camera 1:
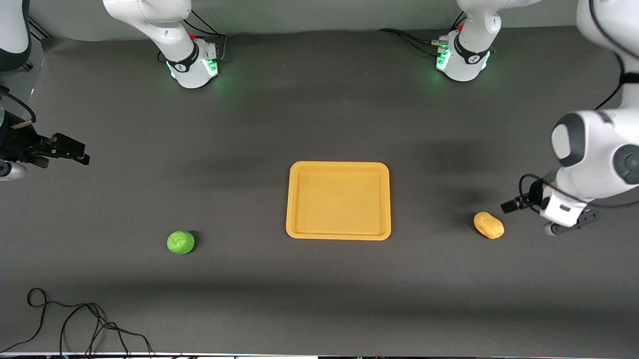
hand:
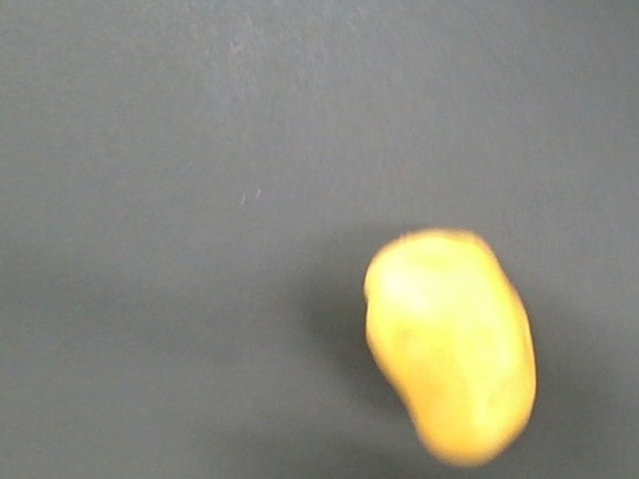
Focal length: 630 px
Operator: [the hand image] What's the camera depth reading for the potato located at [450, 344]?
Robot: The camera is 220 millimetres from the potato located at [450, 344].
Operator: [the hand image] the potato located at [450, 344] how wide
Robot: It's about 58 millimetres across.
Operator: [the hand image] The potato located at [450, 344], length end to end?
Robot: 89 millimetres end to end.
